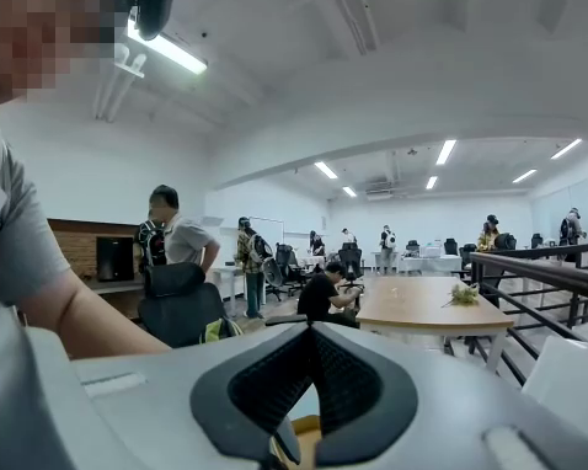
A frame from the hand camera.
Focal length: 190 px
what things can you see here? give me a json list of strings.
["people", "tables", "office chairs", "plant sprigs", "backpacks", "metal railing", "ceiling lights", "black gripper jaws"]

Which is closer to the camera if you compare the spot at pixel (262, 86) and the spot at pixel (337, 140)? Reply in plain English.
The spot at pixel (337, 140) sits closer.

Check which of the point @ (433, 299) and the spot at pixel (369, 251) is farther from the camera. Reply in plain English.
The spot at pixel (369, 251) sits farther back.

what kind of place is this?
a large indoor office or workshop space

In terms of depth, which comes first from the camera: the spot at pixel (447, 102) or the spot at pixel (452, 300)? Reply in plain English.
The spot at pixel (452, 300), by the look of it.

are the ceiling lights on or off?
the ceiling lights are on.

How far off is the spot at pixel (156, 305) from the point @ (433, 299)? Reply in plain English.
Around 5.2ft, point to point.

